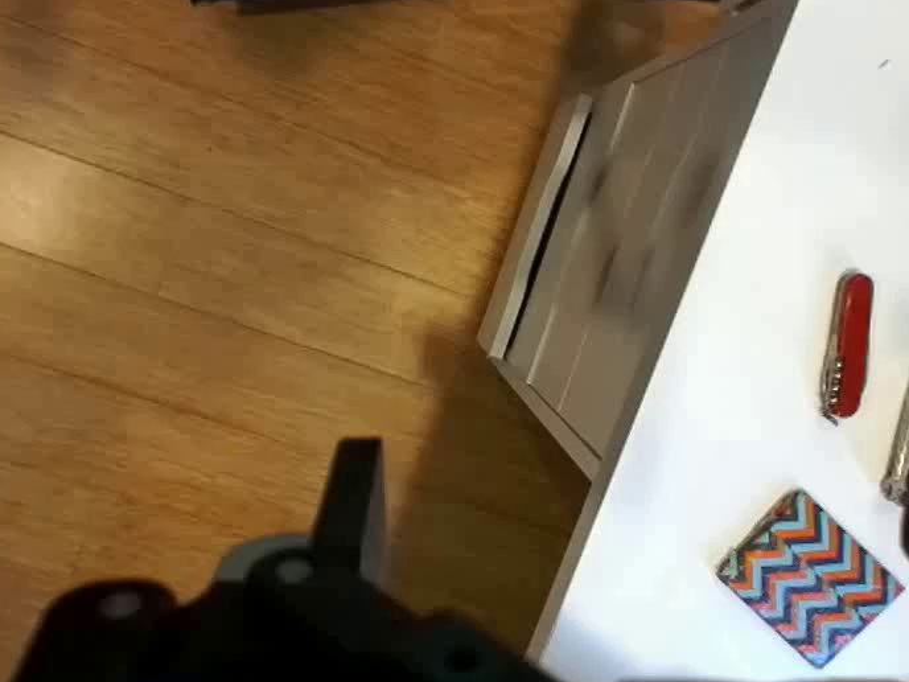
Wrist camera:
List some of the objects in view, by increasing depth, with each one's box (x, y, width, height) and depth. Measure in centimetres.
- red pocket knife: [820, 271, 53, 152]; 60.1 cm
- colorful zigzag pouch: [716, 489, 188, 178]; 62.4 cm

